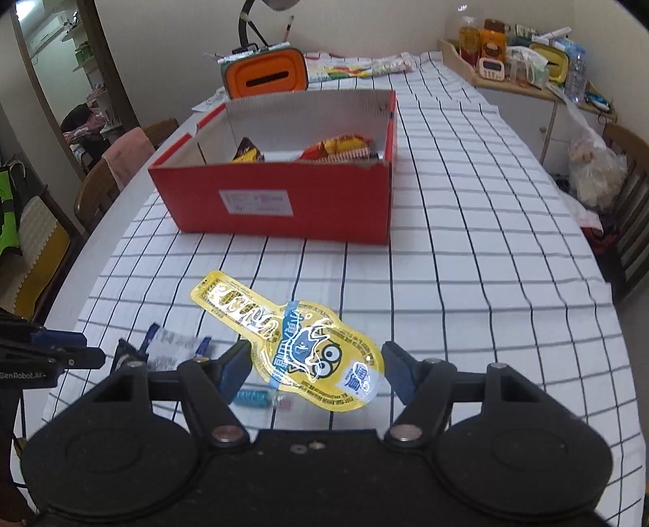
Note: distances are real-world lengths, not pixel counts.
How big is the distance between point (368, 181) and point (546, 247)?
23.7cm

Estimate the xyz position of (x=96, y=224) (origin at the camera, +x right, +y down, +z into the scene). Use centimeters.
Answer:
(-53.7, -12.5, 57.9)

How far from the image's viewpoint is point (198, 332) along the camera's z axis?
0.285 m

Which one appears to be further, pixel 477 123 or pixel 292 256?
pixel 477 123

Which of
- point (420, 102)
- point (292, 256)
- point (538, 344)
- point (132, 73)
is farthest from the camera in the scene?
point (132, 73)

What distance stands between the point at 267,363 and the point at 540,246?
1.095 feet

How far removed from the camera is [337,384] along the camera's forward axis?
0.437 feet

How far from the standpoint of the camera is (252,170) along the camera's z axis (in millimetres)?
269

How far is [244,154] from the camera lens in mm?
425

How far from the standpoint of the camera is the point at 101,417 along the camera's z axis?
51 millimetres

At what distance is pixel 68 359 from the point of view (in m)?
0.159

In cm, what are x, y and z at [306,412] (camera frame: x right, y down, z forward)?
(-1.0, 11.0, 22.5)

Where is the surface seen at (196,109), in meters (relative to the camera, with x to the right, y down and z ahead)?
(-0.362, -0.494, 0.748)

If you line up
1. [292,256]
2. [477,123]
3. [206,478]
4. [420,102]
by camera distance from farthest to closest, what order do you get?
[420,102] → [477,123] → [292,256] → [206,478]

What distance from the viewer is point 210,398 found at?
69mm

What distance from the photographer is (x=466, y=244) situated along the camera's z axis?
1.005 feet

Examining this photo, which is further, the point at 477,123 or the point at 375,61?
the point at 375,61

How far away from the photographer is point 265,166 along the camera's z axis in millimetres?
262

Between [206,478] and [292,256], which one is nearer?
[206,478]

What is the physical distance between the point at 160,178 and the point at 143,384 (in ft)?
1.014

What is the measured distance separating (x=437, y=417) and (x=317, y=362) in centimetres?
8.3

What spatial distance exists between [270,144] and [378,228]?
11.22 inches

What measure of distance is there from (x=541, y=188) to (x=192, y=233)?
0.514m
